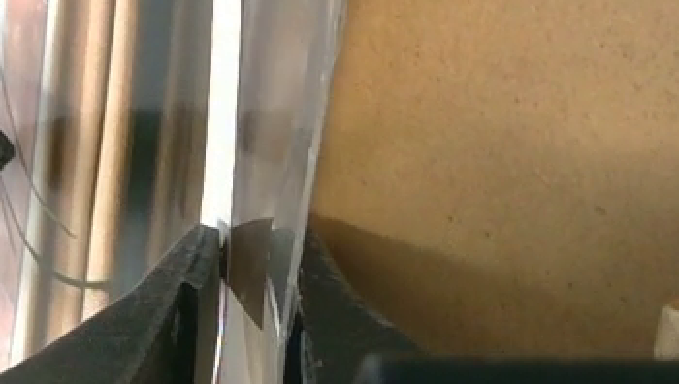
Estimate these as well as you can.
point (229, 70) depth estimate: 163 millimetres
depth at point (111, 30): 201 millimetres
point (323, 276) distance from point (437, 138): 29 millimetres
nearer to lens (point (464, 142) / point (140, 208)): Point (464, 142)
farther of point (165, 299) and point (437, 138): Point (437, 138)
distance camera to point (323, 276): 114 millimetres
